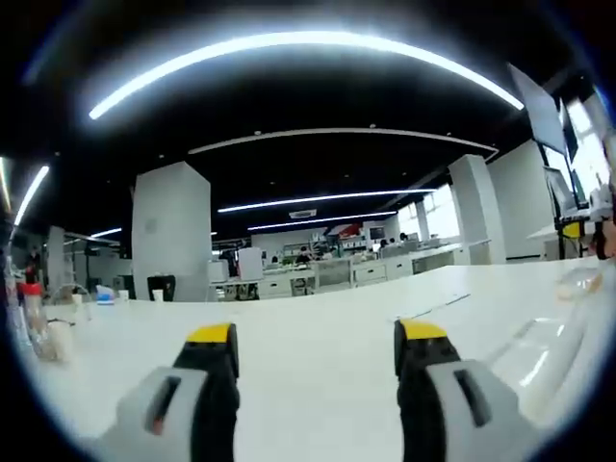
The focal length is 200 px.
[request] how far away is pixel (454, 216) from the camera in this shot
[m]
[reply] 4.31 m
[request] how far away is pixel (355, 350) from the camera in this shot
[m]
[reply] 0.34 m
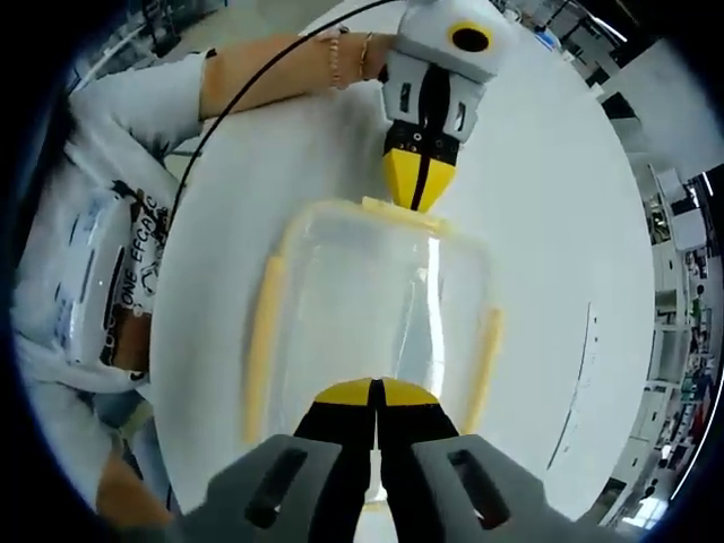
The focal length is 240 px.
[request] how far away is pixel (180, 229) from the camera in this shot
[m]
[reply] 0.18 m
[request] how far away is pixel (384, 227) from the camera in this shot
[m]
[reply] 0.22 m
